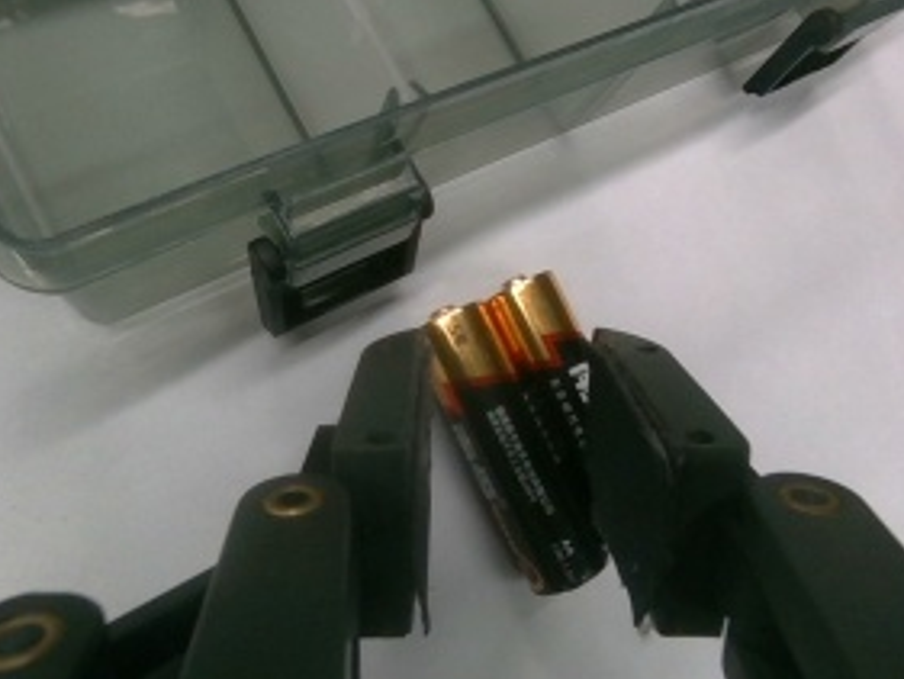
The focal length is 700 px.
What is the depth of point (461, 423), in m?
0.12
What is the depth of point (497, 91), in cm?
9.5
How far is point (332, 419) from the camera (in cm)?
11.9
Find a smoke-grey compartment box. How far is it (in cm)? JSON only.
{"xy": [181, 111], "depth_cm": 12.1}
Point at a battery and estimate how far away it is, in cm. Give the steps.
Pixel: (538, 510)
Endpoints: (444, 311), (575, 584)
Size in pixels = √((575 − 444)² + (584 − 311)²) = 303 px
Physical size ≈ 4.6 cm
Depth = focal length × physical size / size in pixels = 700 × 4.6 / 303 = 10.6 cm
